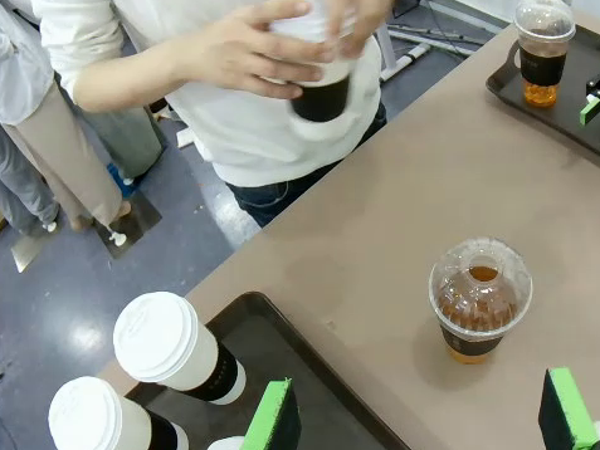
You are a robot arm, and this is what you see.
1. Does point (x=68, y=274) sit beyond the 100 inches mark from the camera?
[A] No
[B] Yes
A
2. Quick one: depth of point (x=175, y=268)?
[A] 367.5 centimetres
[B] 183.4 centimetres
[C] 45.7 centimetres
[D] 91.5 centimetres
B
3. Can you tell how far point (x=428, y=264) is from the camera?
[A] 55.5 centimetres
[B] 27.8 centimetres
A
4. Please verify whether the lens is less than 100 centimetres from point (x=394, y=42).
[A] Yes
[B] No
B
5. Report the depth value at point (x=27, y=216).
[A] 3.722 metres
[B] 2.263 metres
B
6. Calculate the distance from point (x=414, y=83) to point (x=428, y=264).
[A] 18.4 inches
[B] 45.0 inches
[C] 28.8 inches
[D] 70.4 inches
D
